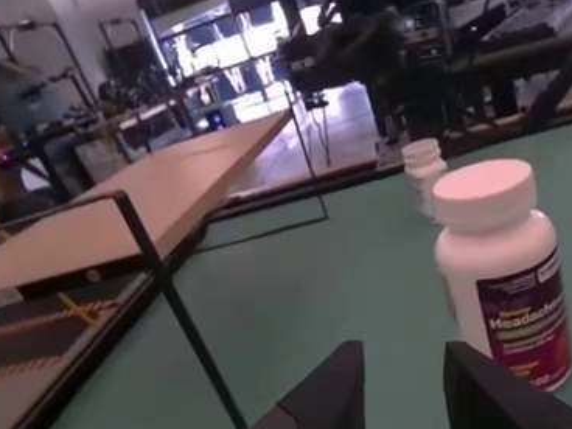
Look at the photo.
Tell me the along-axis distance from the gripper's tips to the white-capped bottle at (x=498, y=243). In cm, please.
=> 15.0
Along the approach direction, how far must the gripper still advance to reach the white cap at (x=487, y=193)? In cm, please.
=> 15.0
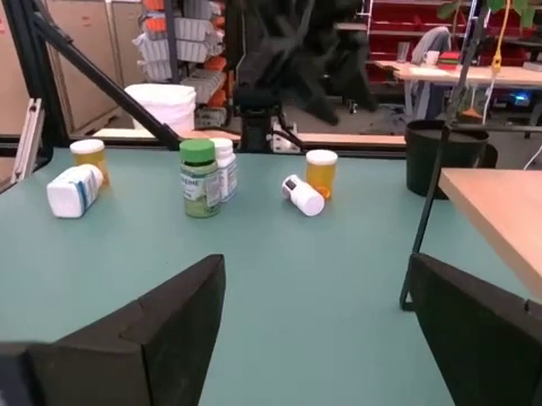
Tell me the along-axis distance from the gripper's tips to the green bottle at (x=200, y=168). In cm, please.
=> 34.7
